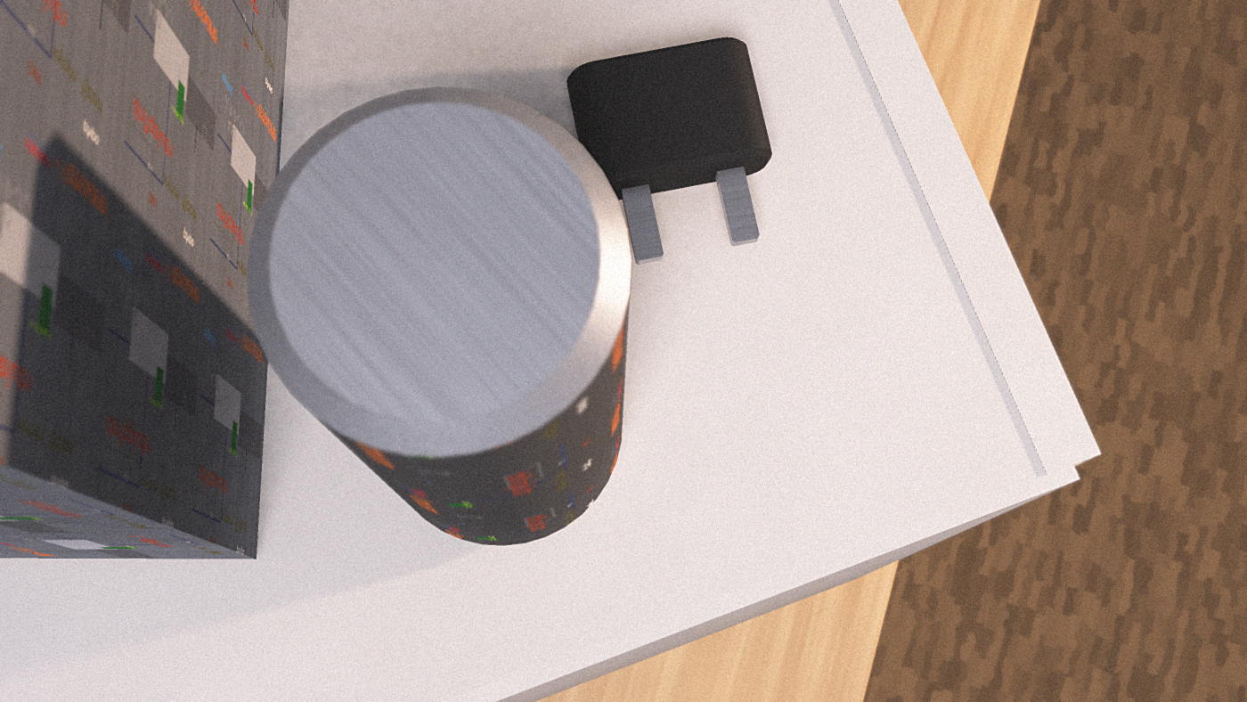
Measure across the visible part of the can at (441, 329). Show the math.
Actual span ≈ 5.2 cm
Edges: (339, 439), (596, 164)
Span in the image = √((596 - 339)² + (439 - 164)²) = 376 px
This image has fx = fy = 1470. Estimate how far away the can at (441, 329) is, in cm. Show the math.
Depth = focal length × actual span / span in the image = 1470 × 5.2 / 376 = 20.3 cm
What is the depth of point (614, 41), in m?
0.351
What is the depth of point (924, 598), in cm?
147.0
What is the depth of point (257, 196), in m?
0.322
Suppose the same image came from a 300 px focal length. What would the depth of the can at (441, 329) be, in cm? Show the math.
Depth = focal length × actual span / span in the image = 300 × 5.2 / 376 = 4.1 cm
